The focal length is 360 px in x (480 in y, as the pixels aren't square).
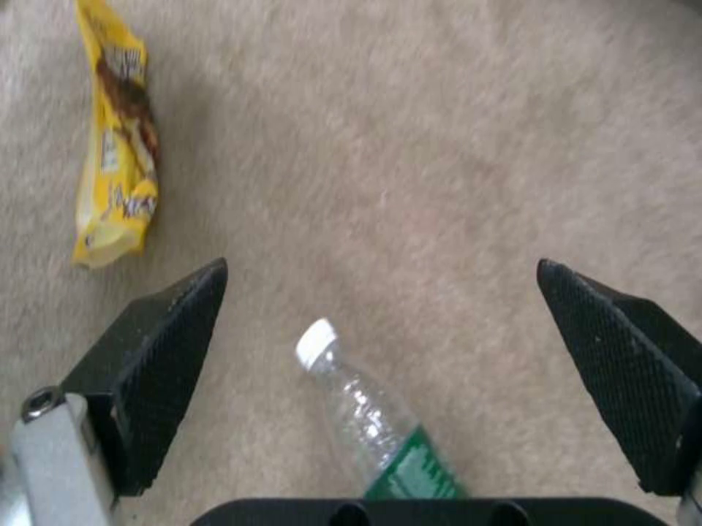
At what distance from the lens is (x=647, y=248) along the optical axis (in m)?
0.289

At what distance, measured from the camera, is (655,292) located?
28.5cm

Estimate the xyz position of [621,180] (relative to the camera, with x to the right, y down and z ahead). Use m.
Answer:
(0.220, -0.050, 0.295)

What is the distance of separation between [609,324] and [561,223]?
0.758 ft

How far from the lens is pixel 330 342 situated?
275 mm

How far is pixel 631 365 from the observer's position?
84mm

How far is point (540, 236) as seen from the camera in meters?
0.292

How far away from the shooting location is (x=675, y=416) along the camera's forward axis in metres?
0.073

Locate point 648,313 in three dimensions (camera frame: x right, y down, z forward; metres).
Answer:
(0.072, 0.010, 0.088)

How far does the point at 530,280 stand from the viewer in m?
0.288

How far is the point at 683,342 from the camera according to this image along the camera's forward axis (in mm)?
79

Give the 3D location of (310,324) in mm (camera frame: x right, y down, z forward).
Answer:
(-37, 39, 287)

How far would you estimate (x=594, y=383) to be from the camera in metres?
0.097
